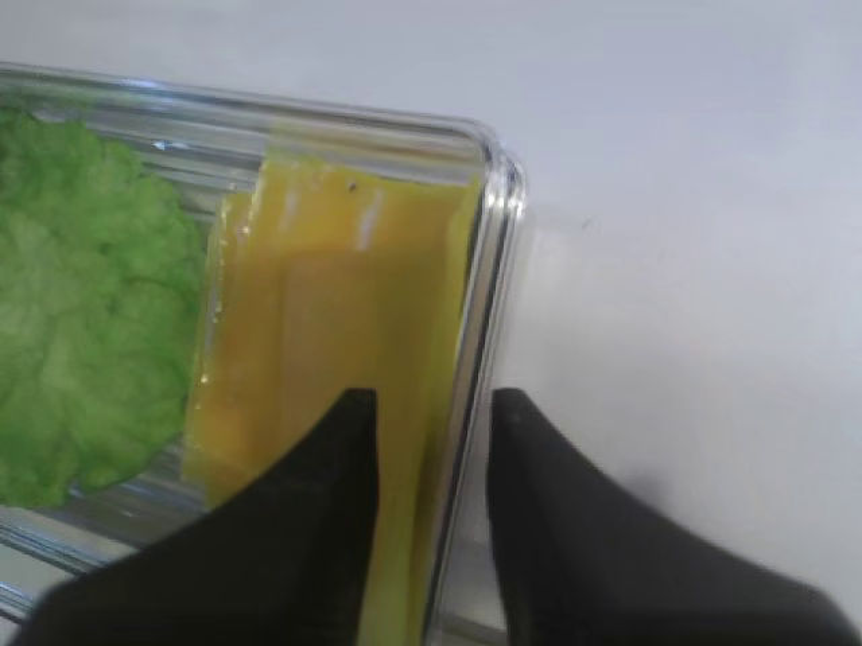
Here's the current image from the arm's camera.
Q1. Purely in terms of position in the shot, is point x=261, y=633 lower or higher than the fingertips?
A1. Point x=261, y=633 is lower in the shot.

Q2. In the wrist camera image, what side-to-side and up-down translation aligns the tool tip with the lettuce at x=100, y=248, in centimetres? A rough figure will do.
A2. Left: 10 centimeters / up: 1 centimeter.

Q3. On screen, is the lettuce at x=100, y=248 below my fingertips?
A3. No.

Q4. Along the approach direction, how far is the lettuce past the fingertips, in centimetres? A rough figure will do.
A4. 9 centimeters.

